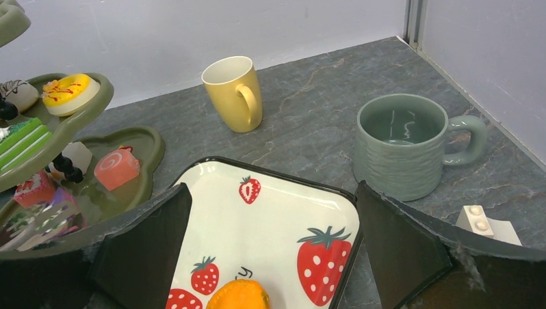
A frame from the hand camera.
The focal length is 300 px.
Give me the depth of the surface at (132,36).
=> 596 millimeters
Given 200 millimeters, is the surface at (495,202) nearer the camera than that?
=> No
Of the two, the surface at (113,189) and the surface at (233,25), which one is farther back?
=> The surface at (233,25)
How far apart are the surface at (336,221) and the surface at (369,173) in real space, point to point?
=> 65 millimeters
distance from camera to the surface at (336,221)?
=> 332 millimeters
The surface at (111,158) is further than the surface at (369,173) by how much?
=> 124 millimeters
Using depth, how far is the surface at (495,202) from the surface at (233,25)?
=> 531 millimeters
